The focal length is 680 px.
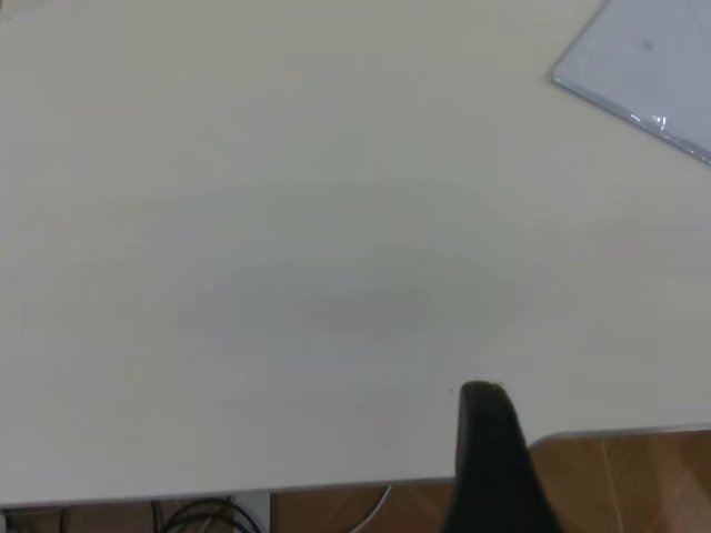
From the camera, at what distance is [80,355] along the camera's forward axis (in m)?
0.474

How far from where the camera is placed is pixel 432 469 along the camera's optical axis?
44.2 centimetres

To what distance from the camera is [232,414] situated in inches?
17.92

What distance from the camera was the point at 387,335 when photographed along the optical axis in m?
0.481

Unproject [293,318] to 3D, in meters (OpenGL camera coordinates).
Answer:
(-0.050, -0.031, -0.486)

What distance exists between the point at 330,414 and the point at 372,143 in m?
0.226

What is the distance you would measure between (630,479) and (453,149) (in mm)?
907

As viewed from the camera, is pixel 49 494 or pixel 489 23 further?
pixel 489 23

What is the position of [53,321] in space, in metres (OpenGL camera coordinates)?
(-0.218, -0.033, -0.485)

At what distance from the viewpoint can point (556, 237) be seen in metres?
0.517

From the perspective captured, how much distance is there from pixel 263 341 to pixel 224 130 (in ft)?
0.621

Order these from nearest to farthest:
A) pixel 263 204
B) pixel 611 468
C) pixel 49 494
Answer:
pixel 49 494
pixel 263 204
pixel 611 468

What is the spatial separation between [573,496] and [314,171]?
90.7 cm

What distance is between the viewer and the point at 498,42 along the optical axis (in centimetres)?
60.1

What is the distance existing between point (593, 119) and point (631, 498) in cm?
87.2

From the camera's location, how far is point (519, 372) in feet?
1.542

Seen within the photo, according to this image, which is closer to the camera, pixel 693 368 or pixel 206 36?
pixel 693 368

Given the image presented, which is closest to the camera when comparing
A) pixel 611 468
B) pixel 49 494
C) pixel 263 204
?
pixel 49 494

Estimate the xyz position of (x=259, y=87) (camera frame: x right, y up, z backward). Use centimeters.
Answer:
(-8.8, 15.9, -57.9)

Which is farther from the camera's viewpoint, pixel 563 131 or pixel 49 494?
pixel 563 131

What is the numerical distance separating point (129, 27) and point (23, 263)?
23.8cm

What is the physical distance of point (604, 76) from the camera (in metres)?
0.584

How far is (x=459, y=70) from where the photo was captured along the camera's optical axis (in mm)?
588
